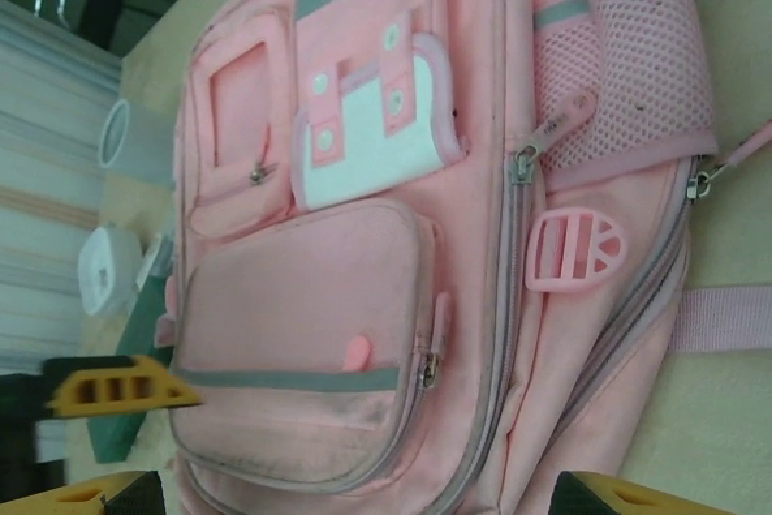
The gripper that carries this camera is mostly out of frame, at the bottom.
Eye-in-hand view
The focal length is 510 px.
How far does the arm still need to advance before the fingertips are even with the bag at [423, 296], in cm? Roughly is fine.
14 cm
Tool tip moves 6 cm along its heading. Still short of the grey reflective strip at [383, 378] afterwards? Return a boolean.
true
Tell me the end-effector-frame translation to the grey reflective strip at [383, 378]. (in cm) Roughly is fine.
right 1 cm, down 6 cm, forward 12 cm
